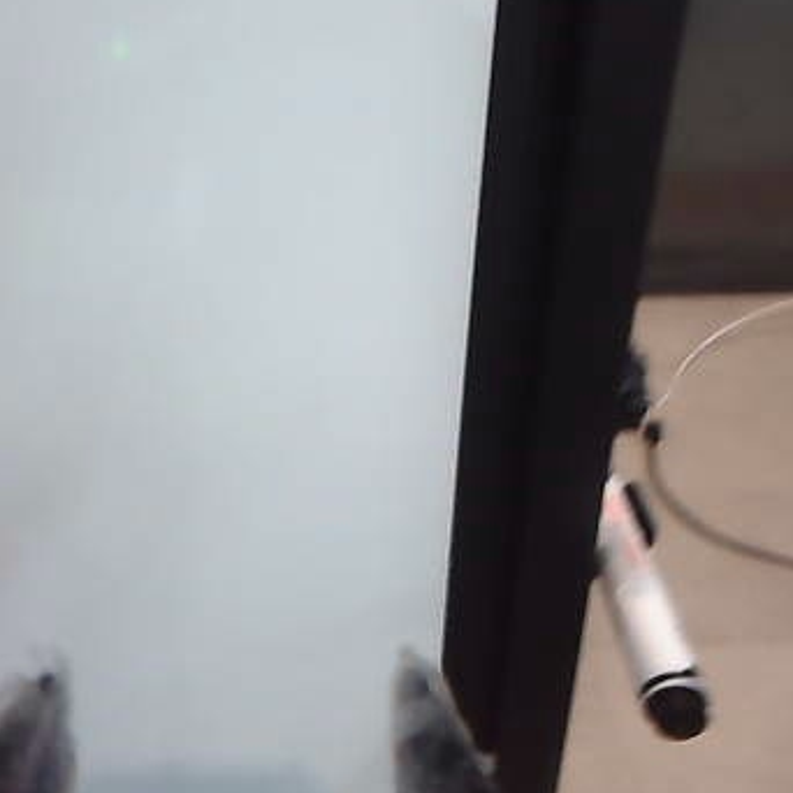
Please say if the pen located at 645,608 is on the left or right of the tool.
right
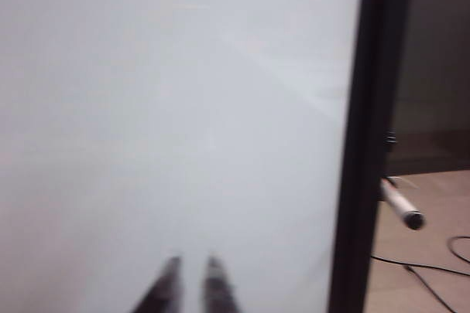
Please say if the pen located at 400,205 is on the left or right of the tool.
right
